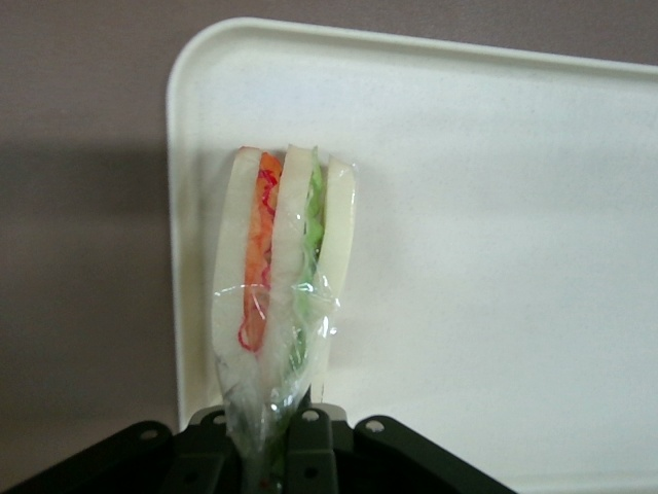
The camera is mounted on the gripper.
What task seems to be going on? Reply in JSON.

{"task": "picking up or placing a wrapped sandwich on a tray"}

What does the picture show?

A black gripper is at the wrapped end of a sandwich in clear plastic, over a cream tray on a brownish surface.

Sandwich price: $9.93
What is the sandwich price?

The sandwich price is $9.93.

What's the camera's distance to the sandwich at column 283, row 268, in cm? Number only.

13.6

